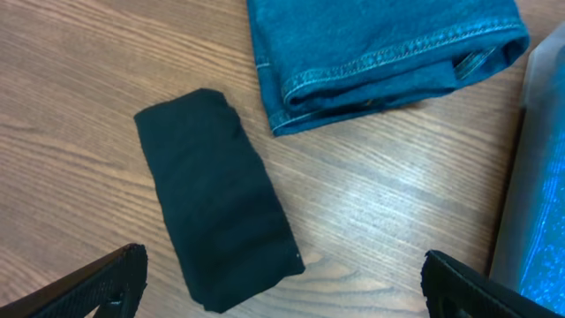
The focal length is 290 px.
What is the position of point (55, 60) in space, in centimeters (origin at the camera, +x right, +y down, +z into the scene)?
(-26.3, -11.4, 32.6)

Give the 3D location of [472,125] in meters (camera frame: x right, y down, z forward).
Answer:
(0.180, -0.032, 0.270)

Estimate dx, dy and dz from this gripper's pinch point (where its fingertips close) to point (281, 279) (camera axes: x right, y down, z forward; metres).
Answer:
(-0.001, 0.065, 0.140)

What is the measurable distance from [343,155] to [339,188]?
0.032 metres

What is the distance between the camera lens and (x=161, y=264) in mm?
270

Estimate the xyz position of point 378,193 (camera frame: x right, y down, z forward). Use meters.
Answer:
(0.088, 0.032, 0.265)

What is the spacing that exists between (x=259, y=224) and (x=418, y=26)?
0.661 ft

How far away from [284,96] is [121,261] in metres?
0.166

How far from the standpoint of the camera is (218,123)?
259 millimetres

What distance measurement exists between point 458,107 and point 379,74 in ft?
0.362

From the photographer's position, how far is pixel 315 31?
24.0cm

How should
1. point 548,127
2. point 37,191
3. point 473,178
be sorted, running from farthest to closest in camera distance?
point 37,191 > point 473,178 > point 548,127

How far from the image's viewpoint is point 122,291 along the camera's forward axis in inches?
3.24

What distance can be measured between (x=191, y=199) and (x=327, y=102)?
143 millimetres

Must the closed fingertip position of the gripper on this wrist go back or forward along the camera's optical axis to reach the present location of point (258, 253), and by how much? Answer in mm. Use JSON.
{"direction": "forward", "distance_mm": 136}

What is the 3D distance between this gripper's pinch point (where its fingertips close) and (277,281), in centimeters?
15.3

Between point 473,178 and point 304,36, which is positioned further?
point 473,178

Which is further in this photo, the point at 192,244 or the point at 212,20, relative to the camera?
the point at 212,20

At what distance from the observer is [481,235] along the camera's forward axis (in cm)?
25.0

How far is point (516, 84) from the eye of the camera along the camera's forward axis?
274 millimetres

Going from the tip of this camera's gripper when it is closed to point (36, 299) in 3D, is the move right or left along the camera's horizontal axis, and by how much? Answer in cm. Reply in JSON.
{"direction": "left", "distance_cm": 5.1}

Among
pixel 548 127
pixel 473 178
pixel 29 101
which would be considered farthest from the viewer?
pixel 29 101

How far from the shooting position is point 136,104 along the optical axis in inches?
12.03

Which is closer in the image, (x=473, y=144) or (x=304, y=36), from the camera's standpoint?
(x=304, y=36)

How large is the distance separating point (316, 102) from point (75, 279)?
0.650ft

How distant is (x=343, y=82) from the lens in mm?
219

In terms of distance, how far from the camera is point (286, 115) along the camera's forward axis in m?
0.258
